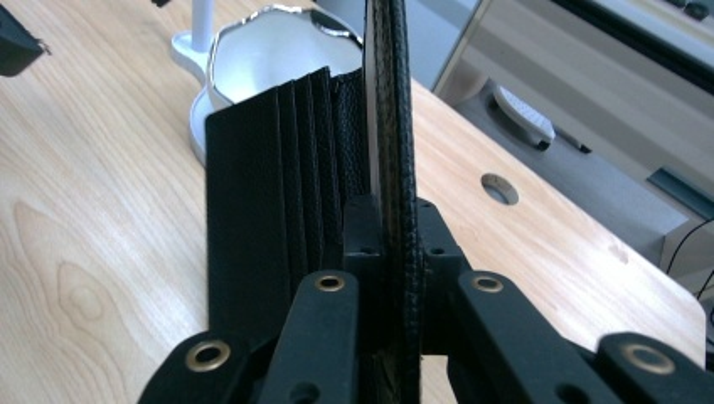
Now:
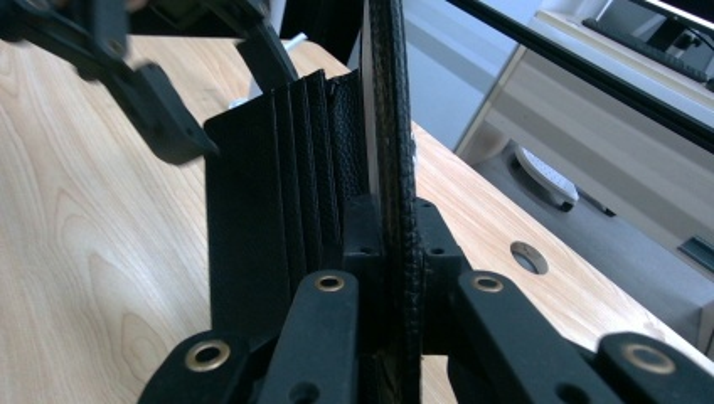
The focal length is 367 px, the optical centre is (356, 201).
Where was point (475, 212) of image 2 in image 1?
[446, 146]
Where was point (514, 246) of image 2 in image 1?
[485, 179]
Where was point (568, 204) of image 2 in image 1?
[544, 143]
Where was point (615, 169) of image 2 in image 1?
[591, 103]
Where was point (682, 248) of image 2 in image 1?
[651, 179]
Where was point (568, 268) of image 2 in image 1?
[538, 198]
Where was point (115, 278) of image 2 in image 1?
[47, 227]
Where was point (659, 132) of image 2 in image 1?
[635, 62]
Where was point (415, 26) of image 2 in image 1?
out of view
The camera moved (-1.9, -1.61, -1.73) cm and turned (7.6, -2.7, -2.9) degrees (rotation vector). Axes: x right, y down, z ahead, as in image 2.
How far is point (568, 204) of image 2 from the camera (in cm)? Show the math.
Same point in image 1: (544, 143)
Lens distortion: small
Without the rotation = (544, 143) rotated by (-7.6, 2.7, 2.9) degrees = (566, 201)
Disparity in y = 201 − 204 = -3 px, too small to triangulate
Depth by eye ≈ 173.9 cm
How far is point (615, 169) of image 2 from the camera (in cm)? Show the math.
Same point in image 1: (591, 103)
Lens distortion: small
Without the rotation = (591, 103) rotated by (-7.6, 2.7, 2.9) degrees = (614, 164)
Disparity in y = 164 − 169 = -5 px, too small to triangulate
Depth by eye ≈ 119.2 cm
